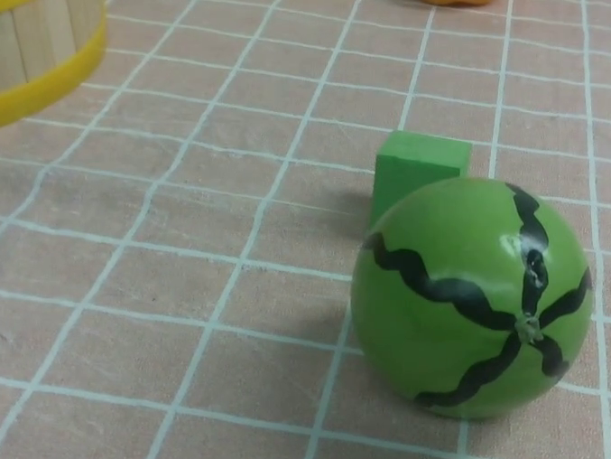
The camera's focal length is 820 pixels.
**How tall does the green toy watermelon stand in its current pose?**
0.078m.

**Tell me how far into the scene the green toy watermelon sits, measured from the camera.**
0.232m.

